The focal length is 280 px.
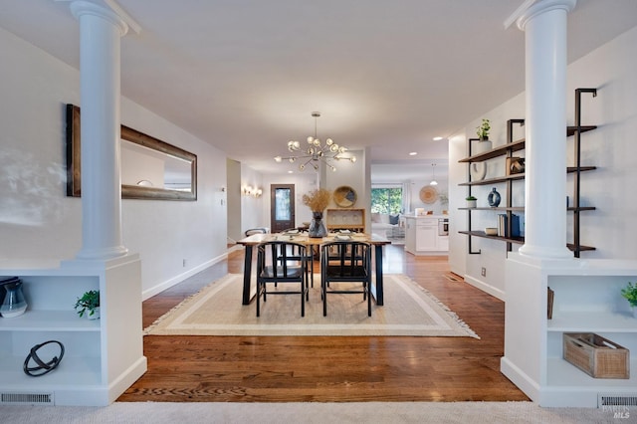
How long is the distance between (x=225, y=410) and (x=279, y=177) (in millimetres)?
9837

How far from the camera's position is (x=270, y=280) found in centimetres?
284

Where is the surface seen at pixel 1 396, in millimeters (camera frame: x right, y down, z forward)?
(-1849, 1077, 1625)

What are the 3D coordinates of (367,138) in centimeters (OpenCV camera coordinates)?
(87, -130, 494)

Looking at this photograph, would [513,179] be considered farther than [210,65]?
Yes

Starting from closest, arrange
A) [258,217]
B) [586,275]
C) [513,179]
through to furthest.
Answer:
[586,275], [513,179], [258,217]

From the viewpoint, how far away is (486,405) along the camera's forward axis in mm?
1593

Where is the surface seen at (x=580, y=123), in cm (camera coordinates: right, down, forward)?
(220, -74, 233)

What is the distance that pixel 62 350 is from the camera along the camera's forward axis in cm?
178

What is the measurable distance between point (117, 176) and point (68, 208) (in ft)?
3.61

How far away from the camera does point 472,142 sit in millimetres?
4043

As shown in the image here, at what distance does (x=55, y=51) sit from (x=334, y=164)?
4601 mm

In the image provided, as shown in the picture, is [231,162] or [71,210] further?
[231,162]

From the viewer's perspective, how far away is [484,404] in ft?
5.25

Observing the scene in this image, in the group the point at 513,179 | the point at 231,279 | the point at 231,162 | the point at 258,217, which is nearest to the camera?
the point at 513,179

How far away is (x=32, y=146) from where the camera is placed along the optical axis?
6.97 feet

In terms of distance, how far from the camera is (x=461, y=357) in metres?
2.09

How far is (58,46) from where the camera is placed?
2127mm

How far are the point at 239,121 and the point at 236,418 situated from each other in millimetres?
3488

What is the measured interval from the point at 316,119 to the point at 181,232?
2663mm

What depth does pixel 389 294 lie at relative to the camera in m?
3.56

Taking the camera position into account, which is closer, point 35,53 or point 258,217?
point 35,53

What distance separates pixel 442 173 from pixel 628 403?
10.2 m
